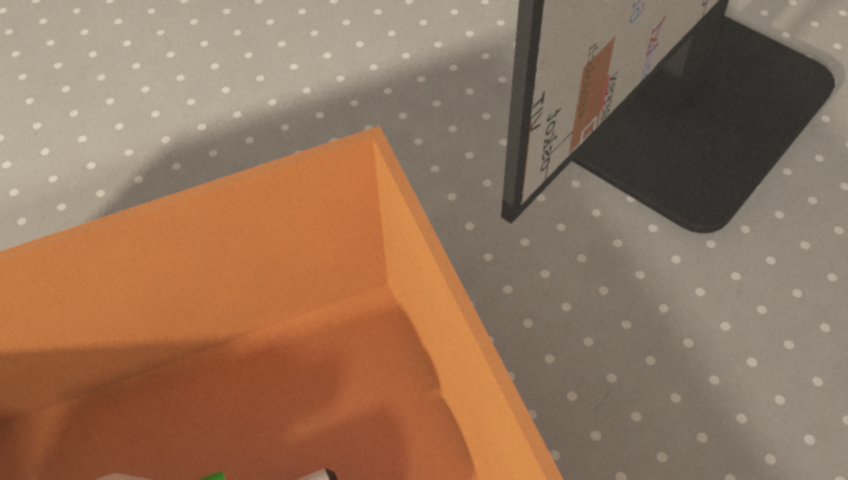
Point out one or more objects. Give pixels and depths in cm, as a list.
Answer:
- monitor [673,122]: 75.4 cm

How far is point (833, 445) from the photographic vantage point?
0.608 m

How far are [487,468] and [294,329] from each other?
185 mm

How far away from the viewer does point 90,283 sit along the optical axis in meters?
0.545

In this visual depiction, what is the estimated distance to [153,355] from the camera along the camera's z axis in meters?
0.633

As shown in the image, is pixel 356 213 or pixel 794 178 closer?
pixel 356 213

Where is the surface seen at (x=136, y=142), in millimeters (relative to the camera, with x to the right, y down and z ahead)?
(-241, -82, 768)

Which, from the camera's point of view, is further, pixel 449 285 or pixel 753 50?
pixel 753 50

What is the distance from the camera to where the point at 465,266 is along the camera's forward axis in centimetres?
69.2

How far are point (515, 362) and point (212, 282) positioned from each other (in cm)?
21.7

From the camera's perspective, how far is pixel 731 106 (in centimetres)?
76.2

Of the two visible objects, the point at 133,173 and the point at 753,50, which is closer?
the point at 133,173

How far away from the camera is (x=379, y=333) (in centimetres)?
65.9

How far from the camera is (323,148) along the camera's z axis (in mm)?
540

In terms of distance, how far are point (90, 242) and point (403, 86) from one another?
0.354 meters

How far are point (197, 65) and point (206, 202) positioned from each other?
1.067 ft

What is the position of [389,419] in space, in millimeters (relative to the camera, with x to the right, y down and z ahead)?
(-23, 122, 622)

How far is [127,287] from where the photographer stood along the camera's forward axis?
0.562 m
